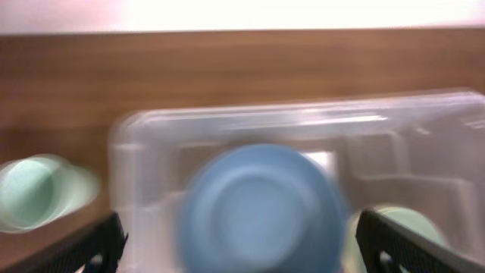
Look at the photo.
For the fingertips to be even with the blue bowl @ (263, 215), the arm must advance 179 mm.
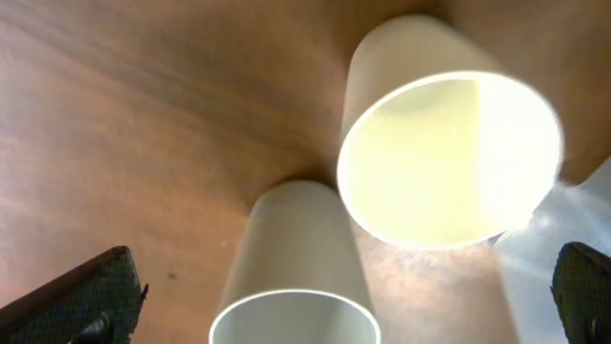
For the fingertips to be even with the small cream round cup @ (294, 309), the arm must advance 98 mm.
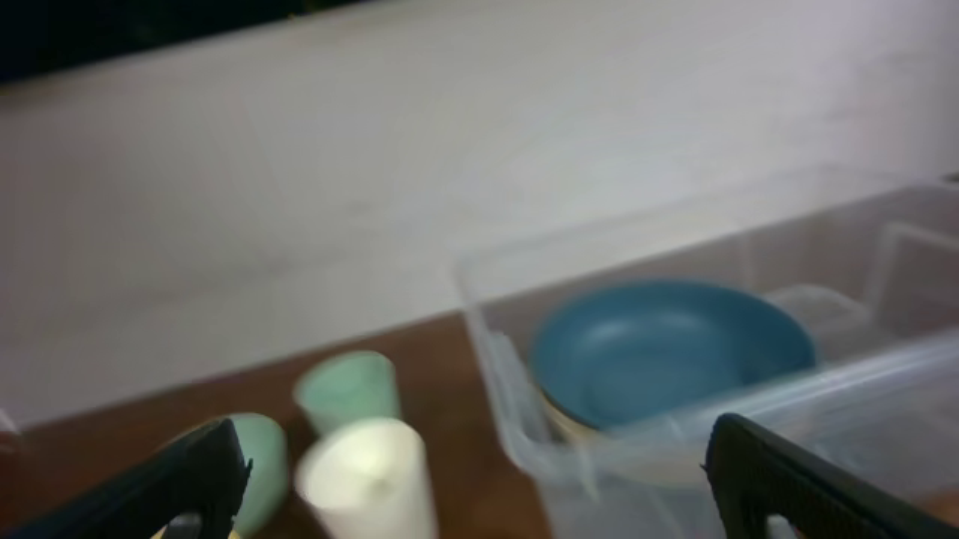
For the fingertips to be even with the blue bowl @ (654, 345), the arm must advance 294 mm.
